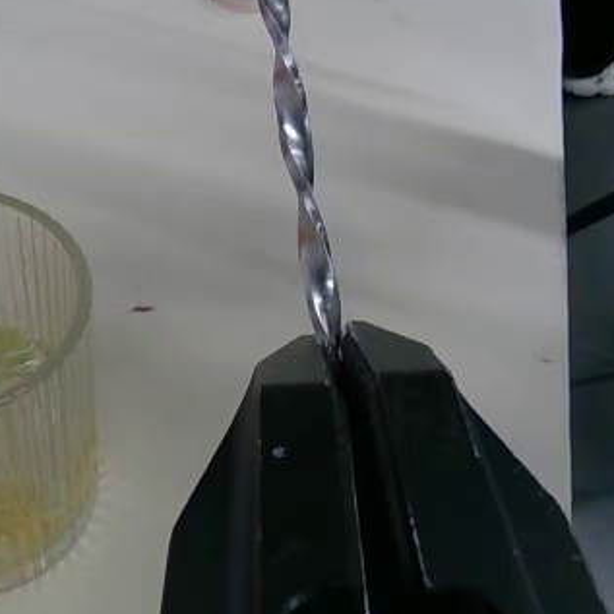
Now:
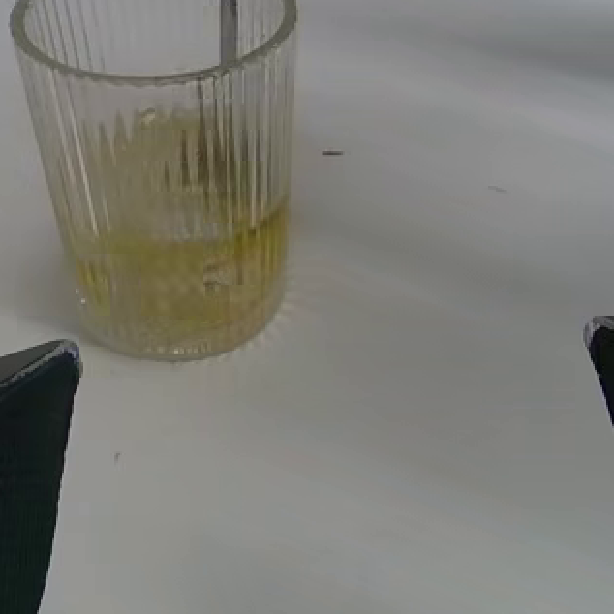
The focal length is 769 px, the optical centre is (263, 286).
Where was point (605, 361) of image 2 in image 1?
on the gripper
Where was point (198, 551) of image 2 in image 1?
out of view
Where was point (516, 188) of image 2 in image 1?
hidden
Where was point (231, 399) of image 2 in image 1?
out of view
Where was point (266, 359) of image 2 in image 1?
[76, 582]
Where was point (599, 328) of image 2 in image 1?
on the gripper
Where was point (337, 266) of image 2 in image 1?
[148, 457]
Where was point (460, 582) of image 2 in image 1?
out of view
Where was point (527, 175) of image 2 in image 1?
hidden
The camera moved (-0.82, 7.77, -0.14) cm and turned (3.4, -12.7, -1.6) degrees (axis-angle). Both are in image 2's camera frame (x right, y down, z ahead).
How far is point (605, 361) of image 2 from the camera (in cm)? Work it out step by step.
Match in image 1: it moves with the camera, so can't triangulate
Depth by eye: about 9.9 cm
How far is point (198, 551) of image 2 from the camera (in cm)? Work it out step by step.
Match in image 1: out of view, so can't triangulate
Depth by eye: about 18.2 cm
